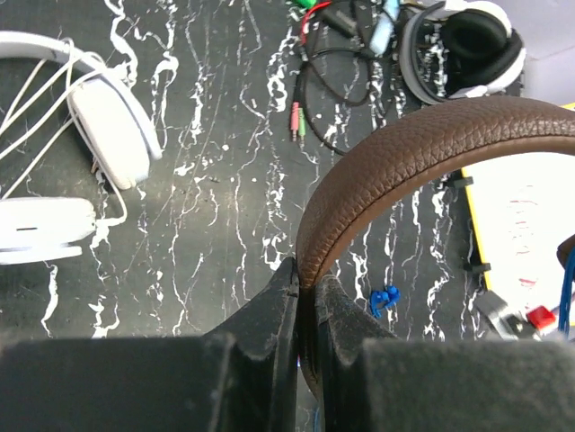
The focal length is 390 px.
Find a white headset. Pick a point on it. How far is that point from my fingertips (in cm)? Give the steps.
Where the fingertips would meet: pixel (306, 266), depth ≈ 14.9 cm
White headset: pixel (9, 229), depth ≈ 26.9 cm
Forward = object depth − fingertip depth = 26.9 − 14.9 = 12.0 cm
Right of the fingertips ≈ -21.0 cm
Down from the fingertips ≈ -1.1 cm
Straight-line distance = √(forward² + right² + down²) = √(12.0² + (-21.0)² + (-1.1)²) = 24.2 cm
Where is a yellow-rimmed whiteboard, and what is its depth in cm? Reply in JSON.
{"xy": [540, 193], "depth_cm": 60.4}
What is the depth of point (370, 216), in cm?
10.6
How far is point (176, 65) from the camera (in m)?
0.41
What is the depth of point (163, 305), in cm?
39.6
